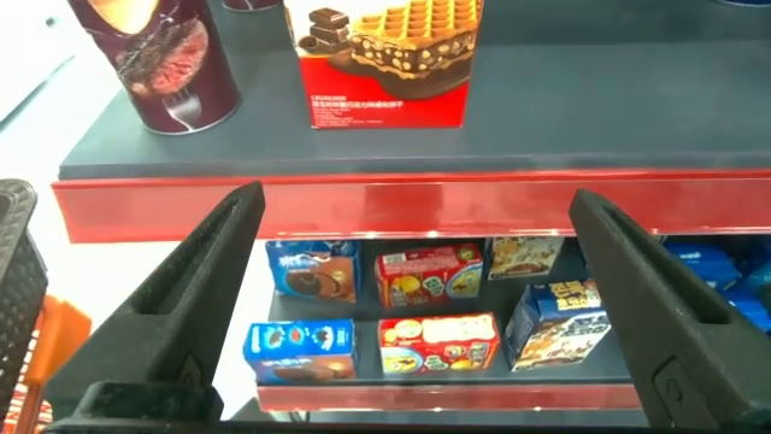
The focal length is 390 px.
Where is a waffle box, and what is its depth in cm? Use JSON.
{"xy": [383, 48], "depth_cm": 21.2}
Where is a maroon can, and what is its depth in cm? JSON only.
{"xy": [157, 37], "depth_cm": 21.1}
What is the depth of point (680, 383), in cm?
7.7
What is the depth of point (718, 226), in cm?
23.6
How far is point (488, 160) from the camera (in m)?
0.229
